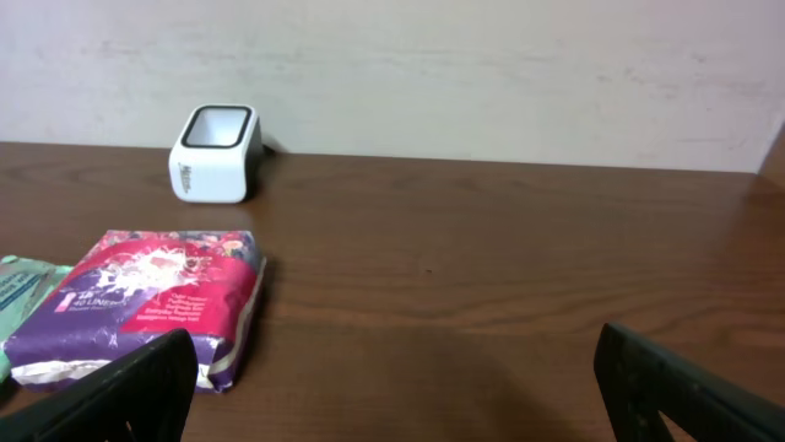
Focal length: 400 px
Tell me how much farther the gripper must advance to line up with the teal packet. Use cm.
18.7 centimetres
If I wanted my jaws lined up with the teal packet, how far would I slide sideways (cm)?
left: 28.0 centimetres
